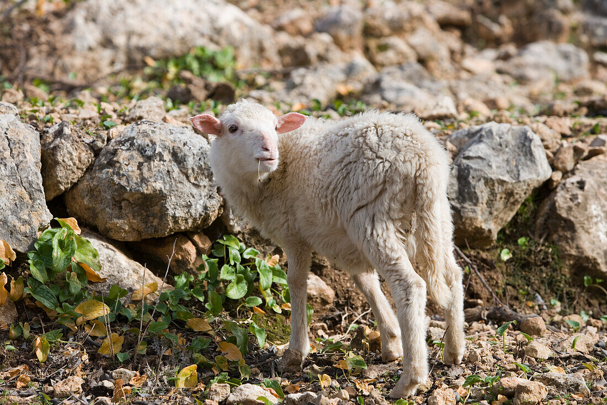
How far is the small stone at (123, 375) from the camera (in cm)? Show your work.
Edges: (112, 371), (134, 376)
Actual size ≈ 16.5 cm
Apparent size = √((134 − 112)² + (376 − 371)²) = 23 px
Focal length ≈ 1080 px
Distance = focal length × actual size ÷ apparent size = 1080 × 16.5 ÷ 23 = 774.8 cm
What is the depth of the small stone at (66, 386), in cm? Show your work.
Edges: (53, 390), (83, 382)
Actual size ≈ 21.5 cm
Apparent size = √((83 − 53)² + (390 − 382)²) = 31 px
Distance = focal length × actual size ÷ apparent size = 1080 × 21.5 ÷ 31 = 749.0 cm
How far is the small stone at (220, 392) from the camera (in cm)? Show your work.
Edges: (207, 392), (230, 392)
Actual size ≈ 16.1 cm
Apparent size = 230 − 207 = 23 px
Distance = focal length × actual size ÷ apparent size = 1080 × 16.1 ÷ 23 = 756.0 cm
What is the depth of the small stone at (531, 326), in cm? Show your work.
Edges: (519, 326), (545, 326)
Actual size ≈ 24.0 cm
Apparent size = 545 − 519 = 26 px
Distance = focal length × actual size ÷ apparent size = 1080 × 24.0 ÷ 26 = 996.9 cm
